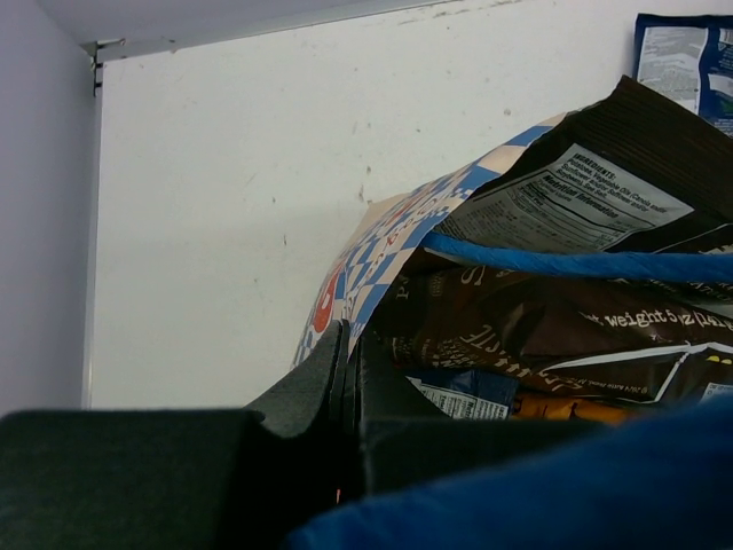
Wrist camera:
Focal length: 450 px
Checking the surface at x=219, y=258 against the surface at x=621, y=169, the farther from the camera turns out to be the surface at x=219, y=258.
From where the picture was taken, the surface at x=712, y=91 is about 427 mm away.
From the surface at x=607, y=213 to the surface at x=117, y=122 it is 546 mm.
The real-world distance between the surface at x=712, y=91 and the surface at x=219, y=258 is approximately 517 mm.
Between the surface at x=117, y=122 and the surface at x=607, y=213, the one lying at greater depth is the surface at x=117, y=122.
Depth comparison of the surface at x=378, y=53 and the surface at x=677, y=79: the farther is the surface at x=378, y=53.
